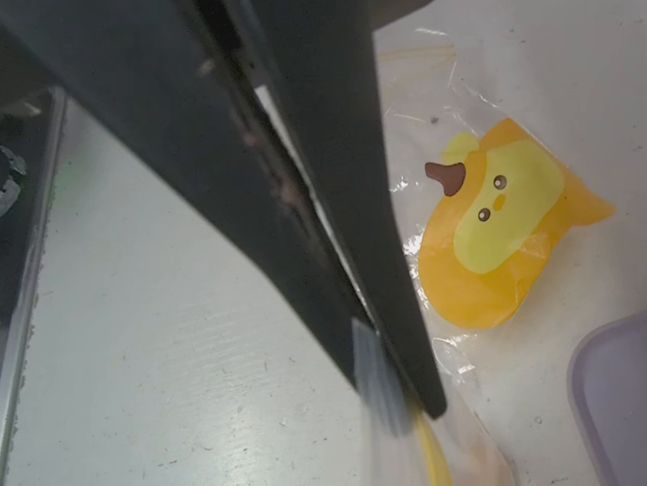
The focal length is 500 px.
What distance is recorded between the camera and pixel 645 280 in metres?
0.279

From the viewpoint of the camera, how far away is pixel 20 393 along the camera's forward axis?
0.339 meters

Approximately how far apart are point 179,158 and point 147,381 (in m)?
0.280

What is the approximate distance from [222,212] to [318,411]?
0.234 m

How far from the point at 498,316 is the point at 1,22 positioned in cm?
24.2

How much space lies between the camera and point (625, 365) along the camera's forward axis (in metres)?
0.259

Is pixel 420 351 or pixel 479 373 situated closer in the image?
pixel 420 351

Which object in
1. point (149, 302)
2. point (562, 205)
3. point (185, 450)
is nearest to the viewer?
point (562, 205)

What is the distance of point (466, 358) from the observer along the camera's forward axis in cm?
28.1

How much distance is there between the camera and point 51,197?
41.8cm

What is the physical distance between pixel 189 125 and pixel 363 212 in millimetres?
26

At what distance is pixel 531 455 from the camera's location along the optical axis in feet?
0.814

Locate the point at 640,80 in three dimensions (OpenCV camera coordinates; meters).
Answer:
(0.241, -0.115, 0.354)

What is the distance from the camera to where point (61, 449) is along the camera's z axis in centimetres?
31.4

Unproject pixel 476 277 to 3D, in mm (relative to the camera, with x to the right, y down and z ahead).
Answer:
(85, 18, 264)

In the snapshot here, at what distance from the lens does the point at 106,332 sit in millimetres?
346

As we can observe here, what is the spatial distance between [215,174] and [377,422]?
4.6 centimetres

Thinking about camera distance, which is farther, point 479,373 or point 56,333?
point 56,333

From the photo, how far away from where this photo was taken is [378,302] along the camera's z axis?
0.081 m

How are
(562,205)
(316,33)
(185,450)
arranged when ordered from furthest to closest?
(185,450), (562,205), (316,33)

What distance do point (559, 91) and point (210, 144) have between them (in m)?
0.366

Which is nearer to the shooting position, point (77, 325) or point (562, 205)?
point (562, 205)

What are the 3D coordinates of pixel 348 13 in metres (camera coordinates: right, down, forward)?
(0.004, -0.027, 0.066)
